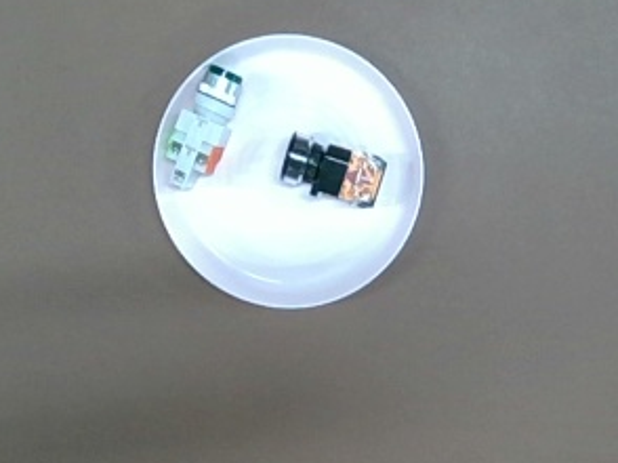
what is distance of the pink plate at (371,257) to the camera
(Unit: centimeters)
57.8 cm.
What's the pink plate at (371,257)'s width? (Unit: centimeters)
18.6 cm.
